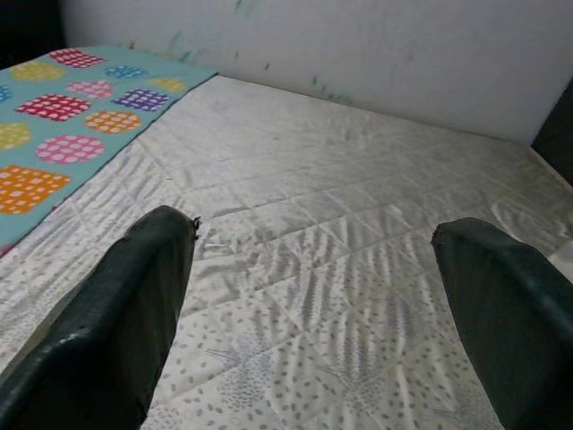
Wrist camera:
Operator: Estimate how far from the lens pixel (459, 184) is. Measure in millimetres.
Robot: Roughly 1013 mm
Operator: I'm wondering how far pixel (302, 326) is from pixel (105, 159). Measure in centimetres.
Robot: Roughly 56.8 cm
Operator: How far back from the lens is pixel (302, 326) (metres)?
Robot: Roughly 0.529 m
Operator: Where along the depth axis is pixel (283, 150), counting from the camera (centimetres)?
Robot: Roughly 97.0 cm
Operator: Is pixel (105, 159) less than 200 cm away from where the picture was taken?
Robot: Yes
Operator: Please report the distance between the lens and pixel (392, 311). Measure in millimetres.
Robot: Roughly 586 mm
